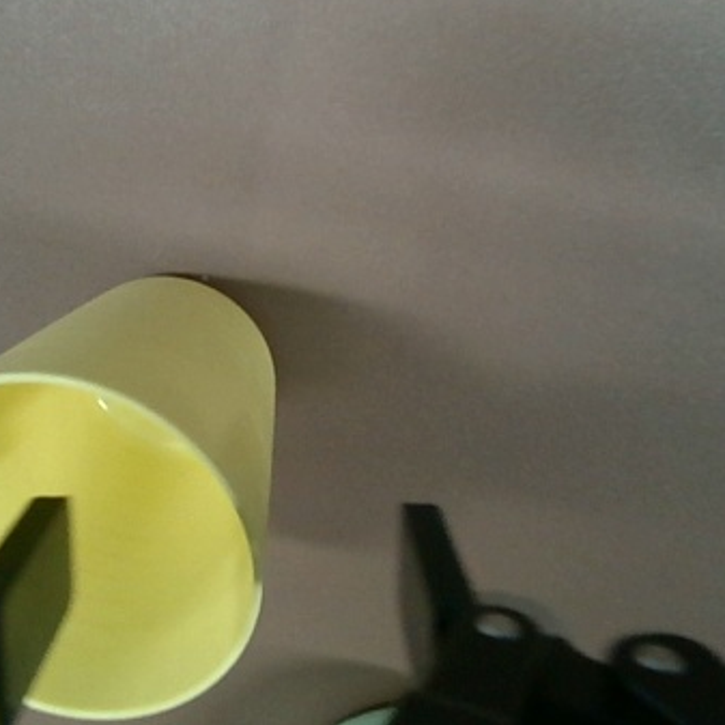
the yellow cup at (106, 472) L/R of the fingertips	Left.
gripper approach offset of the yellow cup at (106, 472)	5.6 centimeters.
